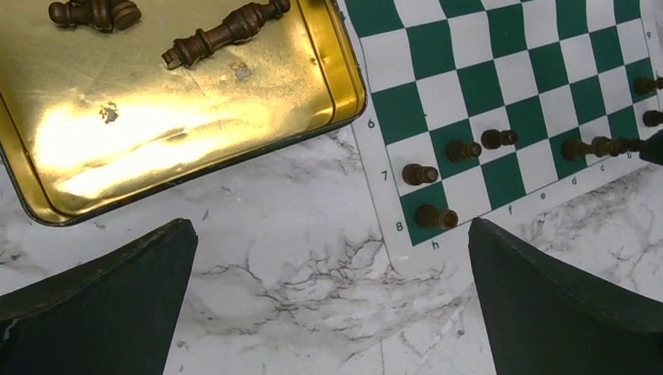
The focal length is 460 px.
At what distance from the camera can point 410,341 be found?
331 mm

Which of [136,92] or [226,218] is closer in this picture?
[136,92]

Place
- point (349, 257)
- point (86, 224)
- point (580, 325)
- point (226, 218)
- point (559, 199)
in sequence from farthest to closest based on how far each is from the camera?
point (559, 199), point (349, 257), point (226, 218), point (86, 224), point (580, 325)

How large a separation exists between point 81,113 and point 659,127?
47.6 cm

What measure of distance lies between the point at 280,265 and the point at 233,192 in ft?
0.18

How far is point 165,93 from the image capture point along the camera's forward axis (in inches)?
10.36

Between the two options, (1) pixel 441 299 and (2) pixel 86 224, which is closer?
(2) pixel 86 224

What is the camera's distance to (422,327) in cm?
33.4

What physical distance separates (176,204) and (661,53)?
455 millimetres

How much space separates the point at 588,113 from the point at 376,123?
0.21 m

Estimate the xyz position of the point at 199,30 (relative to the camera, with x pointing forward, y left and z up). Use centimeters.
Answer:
(25.6, 7.3, 8.7)

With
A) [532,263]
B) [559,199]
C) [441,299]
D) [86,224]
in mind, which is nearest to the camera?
[532,263]

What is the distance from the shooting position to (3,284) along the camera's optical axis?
24.2 centimetres

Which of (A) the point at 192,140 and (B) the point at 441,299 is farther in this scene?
(B) the point at 441,299

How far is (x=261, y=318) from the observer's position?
0.29 meters

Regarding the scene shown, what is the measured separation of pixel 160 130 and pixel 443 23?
209mm

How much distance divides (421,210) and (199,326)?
0.16 m

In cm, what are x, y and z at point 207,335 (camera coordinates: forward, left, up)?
(28.0, 7.3, -8.7)

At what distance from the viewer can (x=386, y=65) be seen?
314 mm

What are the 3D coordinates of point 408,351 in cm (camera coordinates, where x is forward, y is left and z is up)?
(33.1, -5.5, -11.6)

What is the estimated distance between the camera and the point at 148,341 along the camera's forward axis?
11.8 centimetres

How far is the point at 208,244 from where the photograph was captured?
0.911 feet

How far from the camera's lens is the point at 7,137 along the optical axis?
23.6 cm
